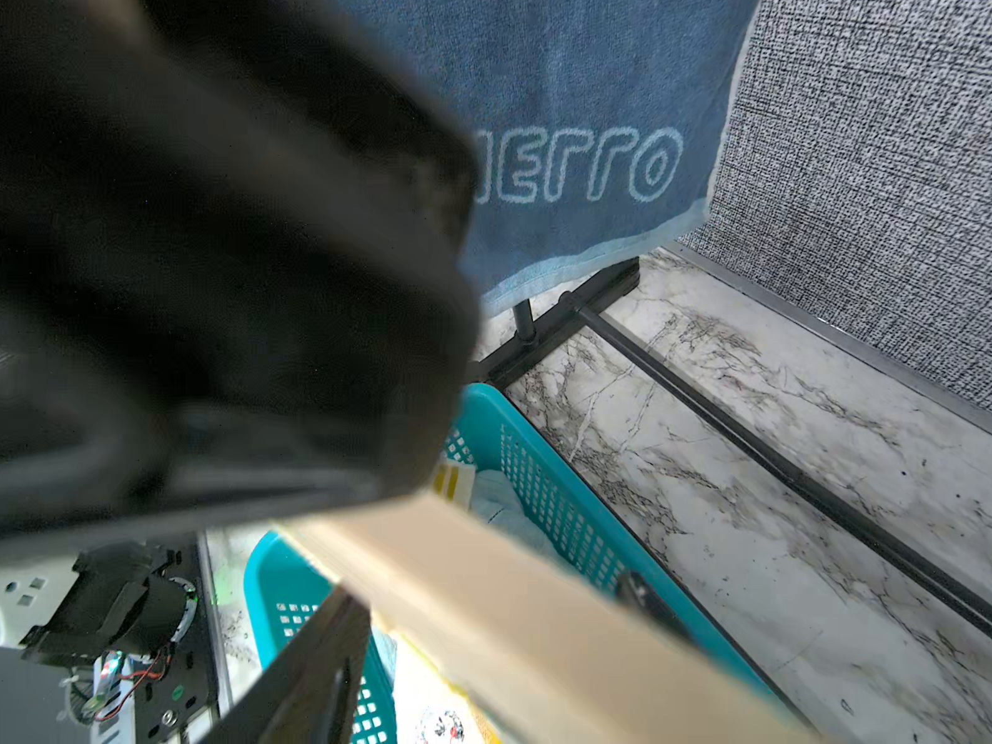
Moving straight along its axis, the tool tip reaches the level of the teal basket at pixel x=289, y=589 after 17.1 cm.
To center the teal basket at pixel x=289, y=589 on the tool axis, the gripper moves 17.3 cm to the left and 23.2 cm down.
